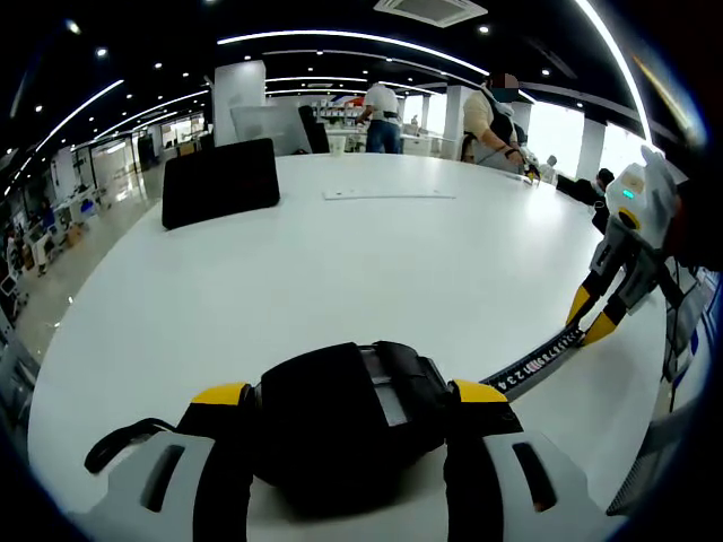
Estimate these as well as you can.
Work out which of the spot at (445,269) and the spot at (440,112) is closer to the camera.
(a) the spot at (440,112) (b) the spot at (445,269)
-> (b) the spot at (445,269)
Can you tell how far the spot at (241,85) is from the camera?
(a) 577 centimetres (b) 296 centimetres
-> (b) 296 centimetres
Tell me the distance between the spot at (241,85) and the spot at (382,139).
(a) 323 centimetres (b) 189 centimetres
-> (a) 323 centimetres
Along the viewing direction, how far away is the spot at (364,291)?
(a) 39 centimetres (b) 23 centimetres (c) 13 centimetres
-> (b) 23 centimetres
